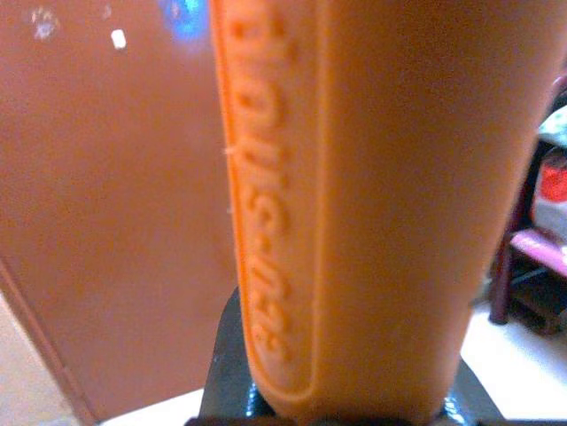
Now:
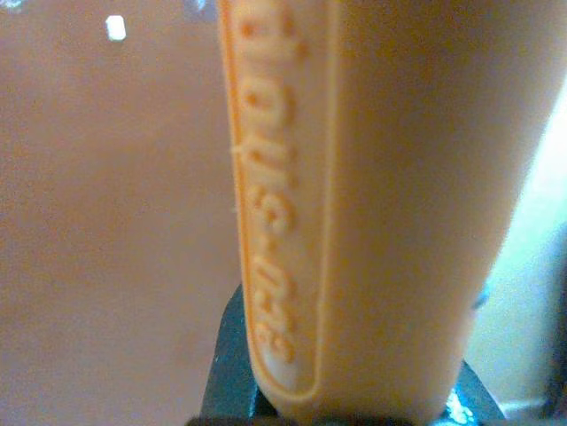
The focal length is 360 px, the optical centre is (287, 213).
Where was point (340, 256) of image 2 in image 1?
moved
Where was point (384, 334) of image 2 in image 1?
moved
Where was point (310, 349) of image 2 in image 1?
moved
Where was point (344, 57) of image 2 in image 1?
moved
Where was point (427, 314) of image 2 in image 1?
moved
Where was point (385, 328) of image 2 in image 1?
moved
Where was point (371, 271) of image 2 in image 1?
moved
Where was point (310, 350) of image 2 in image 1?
moved
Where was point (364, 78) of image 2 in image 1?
moved
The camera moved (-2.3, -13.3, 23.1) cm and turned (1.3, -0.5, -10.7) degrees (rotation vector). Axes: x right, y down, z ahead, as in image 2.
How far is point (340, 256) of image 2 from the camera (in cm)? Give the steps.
Match in image 1: it moved, so can't triangulate
Depth by eye ~ 5.3 cm
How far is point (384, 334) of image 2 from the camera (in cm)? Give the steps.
Match in image 1: it moved, so can't triangulate
Depth by eye ~ 5.7 cm
